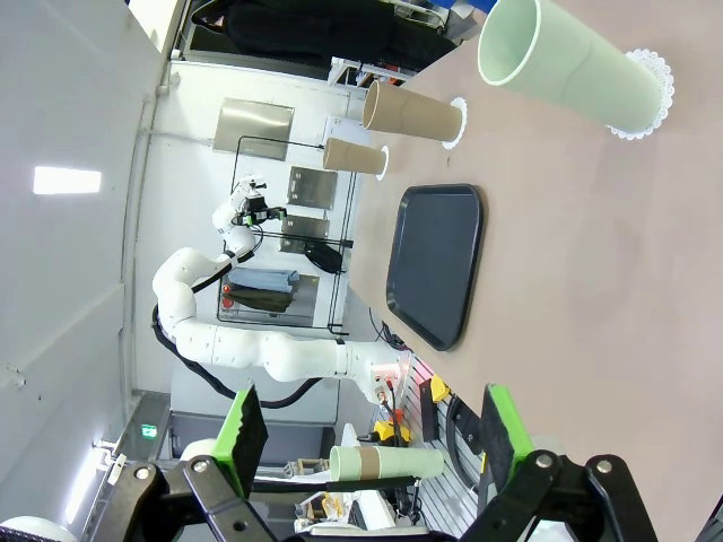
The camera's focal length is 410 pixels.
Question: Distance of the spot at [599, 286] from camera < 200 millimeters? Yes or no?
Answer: no

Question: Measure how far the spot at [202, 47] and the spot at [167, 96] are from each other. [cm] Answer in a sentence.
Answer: The distance of the spot at [202, 47] from the spot at [167, 96] is about 67.4 centimeters.

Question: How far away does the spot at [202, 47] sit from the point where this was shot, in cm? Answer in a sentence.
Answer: The depth of the spot at [202, 47] is 374.2 centimeters.

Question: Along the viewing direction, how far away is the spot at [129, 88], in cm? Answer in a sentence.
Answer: Looking through the camera, the spot at [129, 88] is about 283.4 centimeters away.

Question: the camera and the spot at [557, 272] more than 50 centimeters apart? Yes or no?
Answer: no

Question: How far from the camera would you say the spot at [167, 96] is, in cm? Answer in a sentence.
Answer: From where the picture was taken, the spot at [167, 96] is about 367.9 centimeters away.

